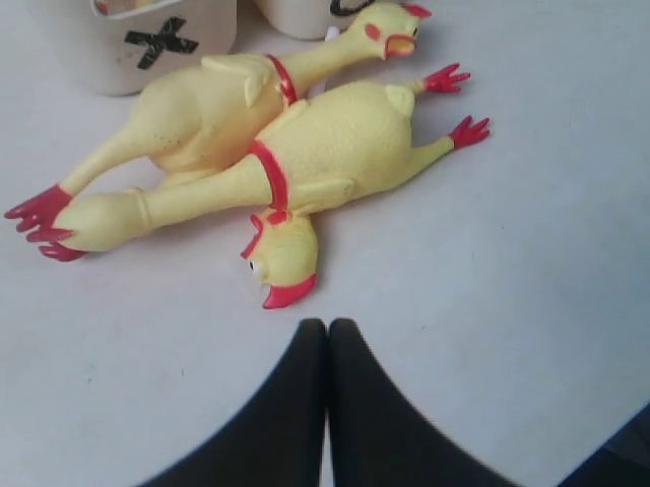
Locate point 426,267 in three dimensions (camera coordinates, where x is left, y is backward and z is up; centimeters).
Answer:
(-8.5, -41.4, -3.9)

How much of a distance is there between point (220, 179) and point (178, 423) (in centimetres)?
17.2

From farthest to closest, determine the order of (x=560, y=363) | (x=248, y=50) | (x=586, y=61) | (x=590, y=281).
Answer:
1. (x=586, y=61)
2. (x=248, y=50)
3. (x=590, y=281)
4. (x=560, y=363)

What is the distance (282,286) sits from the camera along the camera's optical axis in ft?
1.221

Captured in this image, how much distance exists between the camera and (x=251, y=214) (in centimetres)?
41.6

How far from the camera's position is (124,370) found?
0.359 meters

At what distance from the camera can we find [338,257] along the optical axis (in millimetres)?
410

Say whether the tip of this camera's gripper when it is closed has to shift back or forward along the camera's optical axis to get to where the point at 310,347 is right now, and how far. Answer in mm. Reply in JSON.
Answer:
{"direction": "back", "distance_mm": 21}

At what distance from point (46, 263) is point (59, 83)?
0.554ft

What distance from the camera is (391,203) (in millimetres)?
435

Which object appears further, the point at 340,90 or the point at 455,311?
the point at 455,311

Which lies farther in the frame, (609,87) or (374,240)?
(609,87)

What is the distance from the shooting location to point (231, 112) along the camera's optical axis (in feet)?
1.235

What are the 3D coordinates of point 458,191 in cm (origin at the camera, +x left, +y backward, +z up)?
(-12.0, -44.6, 2.6)

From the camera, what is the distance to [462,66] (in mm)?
505

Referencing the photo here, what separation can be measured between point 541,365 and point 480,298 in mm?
66

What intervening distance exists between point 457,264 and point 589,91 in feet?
0.801

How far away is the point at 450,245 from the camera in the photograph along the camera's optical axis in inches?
16.70

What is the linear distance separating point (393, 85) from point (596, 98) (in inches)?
10.25

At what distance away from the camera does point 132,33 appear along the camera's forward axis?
38.4 centimetres

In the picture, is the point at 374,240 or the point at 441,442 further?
the point at 374,240

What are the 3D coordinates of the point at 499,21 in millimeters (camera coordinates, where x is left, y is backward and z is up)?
(-186, -535, 211)

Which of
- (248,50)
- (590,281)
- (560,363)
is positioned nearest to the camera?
(560,363)

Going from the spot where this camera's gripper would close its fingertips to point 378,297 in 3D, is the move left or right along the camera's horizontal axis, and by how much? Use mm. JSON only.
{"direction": "right", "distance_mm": 42}

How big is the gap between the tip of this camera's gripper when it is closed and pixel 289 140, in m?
0.253

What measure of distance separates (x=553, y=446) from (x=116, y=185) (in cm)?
39.3

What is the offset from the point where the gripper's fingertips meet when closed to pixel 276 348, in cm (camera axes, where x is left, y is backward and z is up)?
(3.7, -25.6, -6.4)
